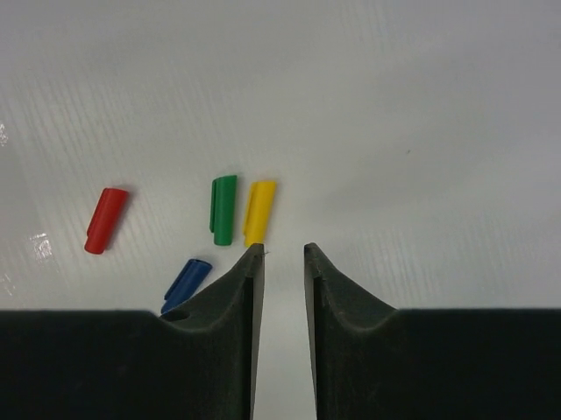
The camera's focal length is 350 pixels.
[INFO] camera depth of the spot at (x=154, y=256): 20.9 centimeters
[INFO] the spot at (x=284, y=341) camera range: 22.1 centimeters
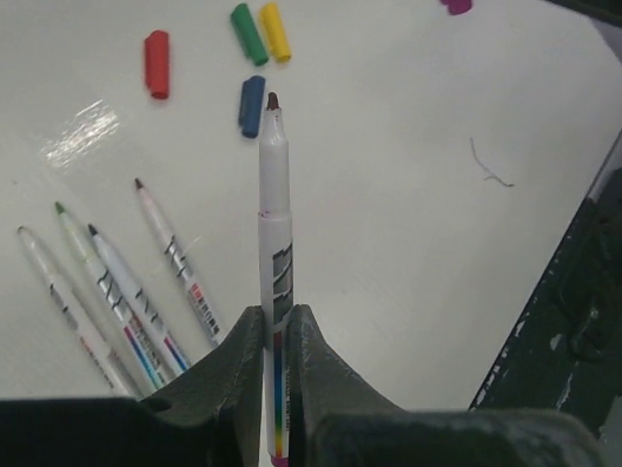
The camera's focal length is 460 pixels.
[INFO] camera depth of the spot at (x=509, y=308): 36.8 centimeters
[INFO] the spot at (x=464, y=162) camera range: 38.4 centimeters
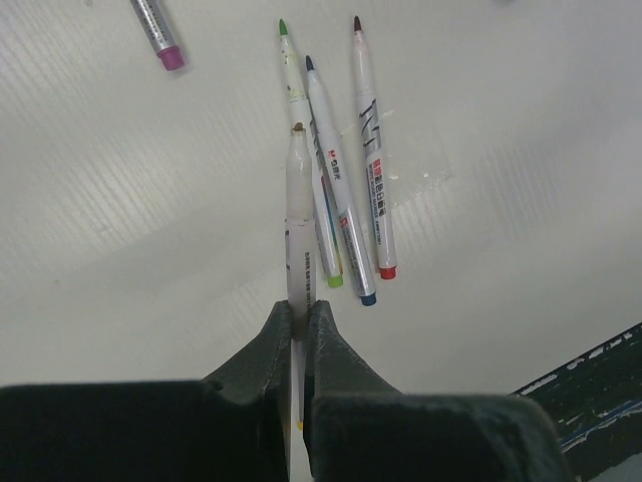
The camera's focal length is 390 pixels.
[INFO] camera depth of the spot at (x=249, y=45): 18.1 centimeters
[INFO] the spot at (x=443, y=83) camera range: 20.4 centimeters
